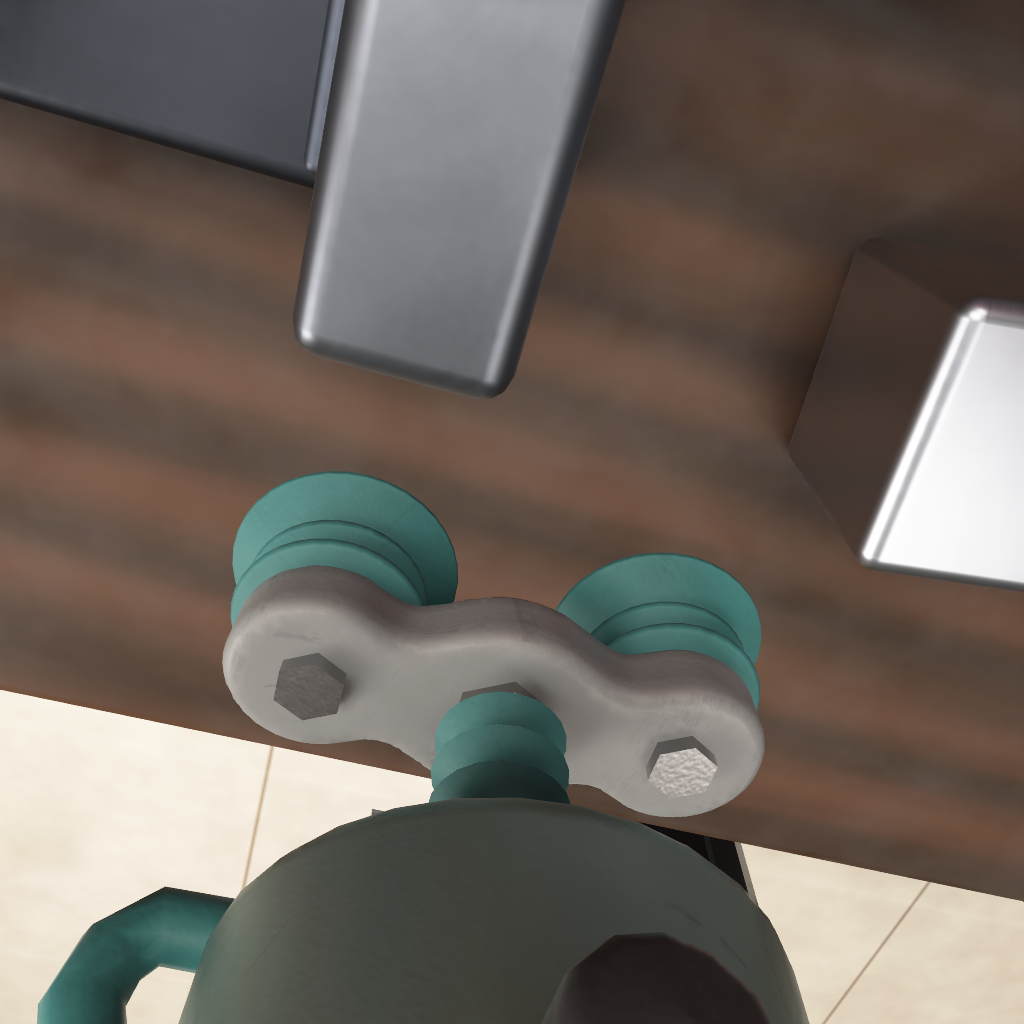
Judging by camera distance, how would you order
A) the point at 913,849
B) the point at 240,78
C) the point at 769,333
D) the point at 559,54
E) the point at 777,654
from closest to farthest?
the point at 559,54, the point at 240,78, the point at 769,333, the point at 777,654, the point at 913,849

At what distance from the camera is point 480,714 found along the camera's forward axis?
0.10m

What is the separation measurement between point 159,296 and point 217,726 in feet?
0.49

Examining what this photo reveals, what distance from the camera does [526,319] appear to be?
0.417 feet

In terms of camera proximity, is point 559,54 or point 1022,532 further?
point 1022,532

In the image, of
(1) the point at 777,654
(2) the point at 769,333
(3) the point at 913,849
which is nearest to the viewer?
(2) the point at 769,333

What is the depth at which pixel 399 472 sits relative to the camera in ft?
0.85

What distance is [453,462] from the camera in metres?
0.26

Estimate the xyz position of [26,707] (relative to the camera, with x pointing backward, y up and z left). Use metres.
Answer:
(-1.415, -0.313, 0.778)

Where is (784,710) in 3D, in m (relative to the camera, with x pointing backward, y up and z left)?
(-0.304, -0.068, -0.094)

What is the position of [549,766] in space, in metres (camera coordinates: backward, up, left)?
(-0.100, -0.029, -0.004)

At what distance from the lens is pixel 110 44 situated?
0.18 metres

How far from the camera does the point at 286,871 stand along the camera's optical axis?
6.6 centimetres

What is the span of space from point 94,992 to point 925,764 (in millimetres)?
311

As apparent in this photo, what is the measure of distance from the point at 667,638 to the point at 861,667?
20.4 cm

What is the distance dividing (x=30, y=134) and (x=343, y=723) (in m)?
0.19

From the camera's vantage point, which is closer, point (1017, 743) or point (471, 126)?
point (471, 126)

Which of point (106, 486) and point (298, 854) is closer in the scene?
point (298, 854)

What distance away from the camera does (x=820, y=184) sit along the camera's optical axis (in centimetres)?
22.2

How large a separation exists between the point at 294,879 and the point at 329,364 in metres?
0.20

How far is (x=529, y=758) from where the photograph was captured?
0.323 feet

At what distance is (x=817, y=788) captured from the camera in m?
0.32

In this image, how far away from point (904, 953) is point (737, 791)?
1.93 meters
